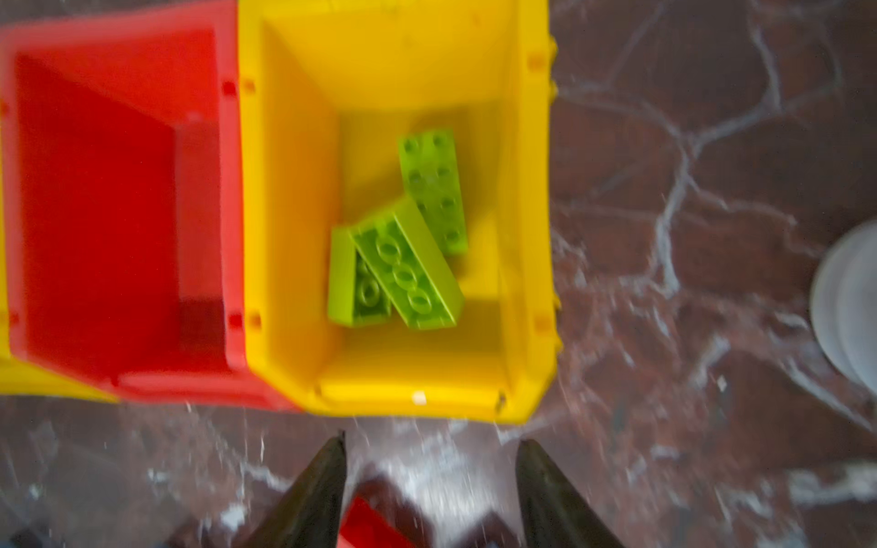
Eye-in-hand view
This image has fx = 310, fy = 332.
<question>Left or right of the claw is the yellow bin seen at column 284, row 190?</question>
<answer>left</answer>
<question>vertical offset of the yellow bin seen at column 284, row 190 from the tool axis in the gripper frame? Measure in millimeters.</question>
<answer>up 59</answer>
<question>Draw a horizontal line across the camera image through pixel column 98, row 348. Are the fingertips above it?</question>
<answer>no</answer>
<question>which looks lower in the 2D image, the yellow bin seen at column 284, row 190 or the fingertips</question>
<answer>the fingertips</answer>
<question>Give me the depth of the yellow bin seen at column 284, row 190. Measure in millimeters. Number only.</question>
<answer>135</answer>
